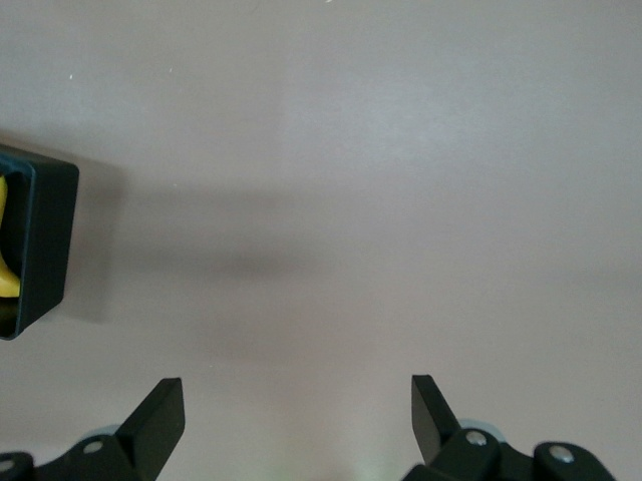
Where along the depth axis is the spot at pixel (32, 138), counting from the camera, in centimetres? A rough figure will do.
55cm.
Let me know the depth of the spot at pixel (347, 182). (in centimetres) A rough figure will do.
56cm.
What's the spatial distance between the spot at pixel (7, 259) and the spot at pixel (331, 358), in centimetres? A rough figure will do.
52cm.
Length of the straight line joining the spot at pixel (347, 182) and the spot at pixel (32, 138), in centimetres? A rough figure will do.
46cm.
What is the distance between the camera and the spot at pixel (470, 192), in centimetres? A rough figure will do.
56cm.
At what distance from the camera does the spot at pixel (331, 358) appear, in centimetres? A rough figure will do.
62cm.
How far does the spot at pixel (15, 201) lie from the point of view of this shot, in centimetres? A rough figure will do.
56cm.
